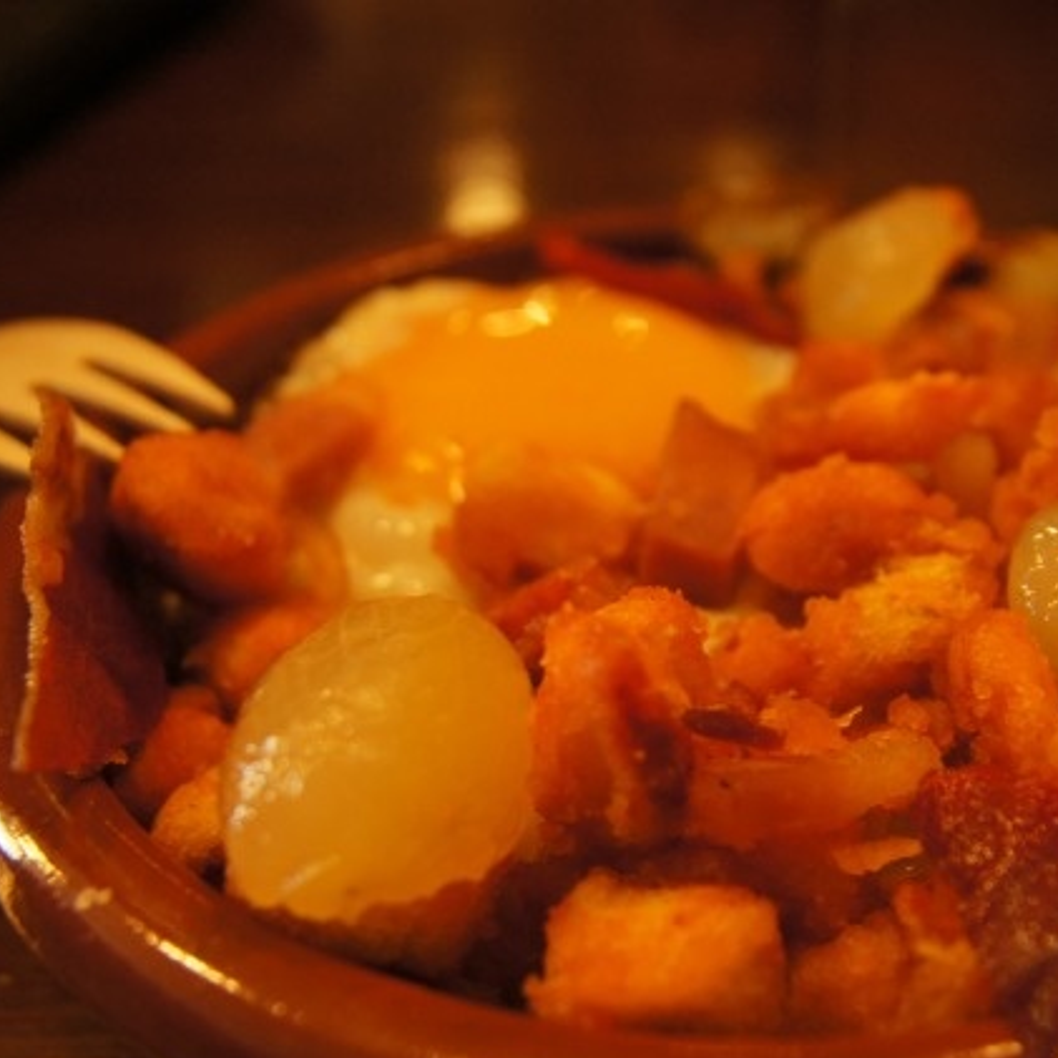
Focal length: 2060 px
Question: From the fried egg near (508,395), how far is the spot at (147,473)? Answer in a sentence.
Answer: My estimate is 5.3 centimetres.

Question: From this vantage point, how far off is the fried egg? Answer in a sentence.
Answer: It's 23.7 centimetres away.

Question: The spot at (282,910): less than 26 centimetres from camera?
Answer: yep

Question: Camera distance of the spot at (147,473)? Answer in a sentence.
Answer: Its depth is about 19.6 centimetres.

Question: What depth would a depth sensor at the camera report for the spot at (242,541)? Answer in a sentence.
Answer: It's about 19.6 centimetres away.

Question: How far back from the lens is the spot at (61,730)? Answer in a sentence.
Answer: That's 17.1 centimetres.

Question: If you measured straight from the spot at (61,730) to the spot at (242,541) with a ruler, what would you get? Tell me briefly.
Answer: Around 3.2 centimetres, point to point.

